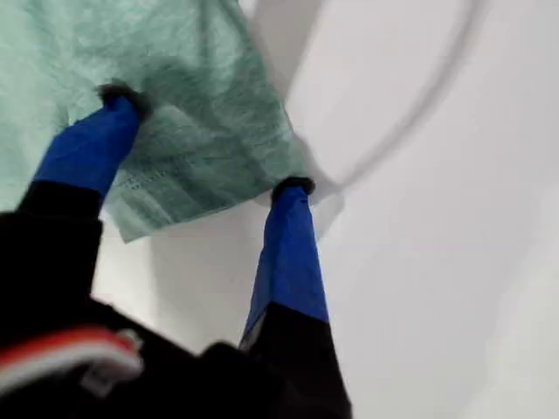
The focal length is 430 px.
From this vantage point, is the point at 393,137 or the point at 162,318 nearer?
the point at 393,137

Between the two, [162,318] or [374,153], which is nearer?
[374,153]

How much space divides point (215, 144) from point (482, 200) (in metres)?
0.105

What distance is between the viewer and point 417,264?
187 mm

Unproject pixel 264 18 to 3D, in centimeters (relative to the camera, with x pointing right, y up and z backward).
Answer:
(-0.4, 6.7, -15.0)

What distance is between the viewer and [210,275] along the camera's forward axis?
21.8 cm

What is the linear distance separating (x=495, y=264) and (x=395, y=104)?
0.081 metres

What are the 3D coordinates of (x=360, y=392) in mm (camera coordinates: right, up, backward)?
(46, -101, -238)

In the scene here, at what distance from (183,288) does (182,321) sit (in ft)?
0.084

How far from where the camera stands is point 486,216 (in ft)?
0.555

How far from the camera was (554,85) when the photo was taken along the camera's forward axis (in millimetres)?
141

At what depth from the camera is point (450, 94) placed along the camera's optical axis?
149 millimetres

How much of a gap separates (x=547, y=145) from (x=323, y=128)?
0.256 ft

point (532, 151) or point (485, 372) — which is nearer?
point (532, 151)

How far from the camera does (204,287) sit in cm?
22.4

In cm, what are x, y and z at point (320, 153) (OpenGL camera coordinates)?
(1.7, 2.3, -17.1)

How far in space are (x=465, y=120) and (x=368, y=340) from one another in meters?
0.119

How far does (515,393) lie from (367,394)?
0.073m

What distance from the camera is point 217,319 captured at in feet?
0.770

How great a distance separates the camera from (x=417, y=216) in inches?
6.92

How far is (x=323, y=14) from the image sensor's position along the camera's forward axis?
14.5cm
